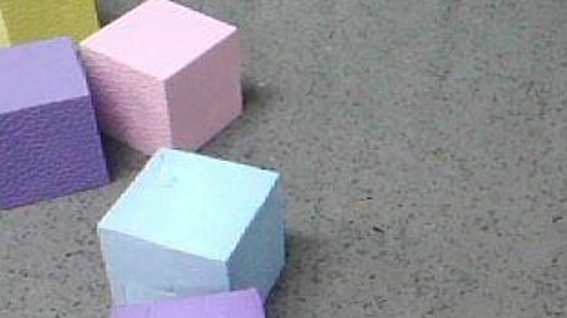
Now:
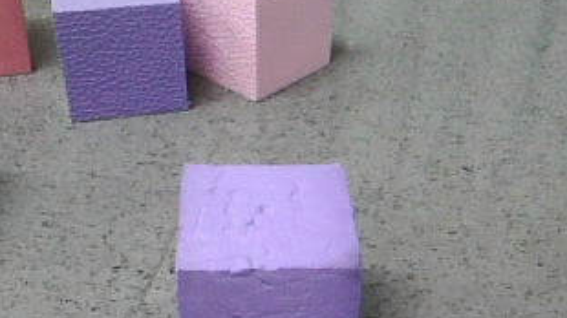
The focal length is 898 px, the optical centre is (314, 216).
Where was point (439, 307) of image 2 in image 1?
out of view
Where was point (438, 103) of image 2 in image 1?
[347, 152]
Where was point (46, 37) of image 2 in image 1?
out of view
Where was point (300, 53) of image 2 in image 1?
[213, 115]
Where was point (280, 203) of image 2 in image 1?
out of view
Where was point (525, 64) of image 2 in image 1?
[428, 97]
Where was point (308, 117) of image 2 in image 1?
hidden
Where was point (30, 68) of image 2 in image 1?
out of view
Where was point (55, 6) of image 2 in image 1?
out of view
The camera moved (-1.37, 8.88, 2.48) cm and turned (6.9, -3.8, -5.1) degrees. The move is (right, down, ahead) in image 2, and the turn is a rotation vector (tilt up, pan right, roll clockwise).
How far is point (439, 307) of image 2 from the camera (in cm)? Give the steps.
Match in image 1: out of view, so can't triangulate
Depth by eye ≈ 35.0 cm
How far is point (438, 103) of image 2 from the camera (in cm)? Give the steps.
Match in image 1: (347, 152)
Lens distortion: small
Without the rotation = (347, 152) rotated by (-6.9, 3.8, 5.1) degrees = (408, 266)
Parallax in y = 266 - 103 = 163 px
Pixels from centre = 266 - 216 = 50 px
Depth = (focal length * move down - pixels from centre * move ahead) / parallax = (898 * 8.88 - 50 * 2.48) / 163 = (7974.24 - 124) / 163 = 7850.24 / 163 = 48.2 cm
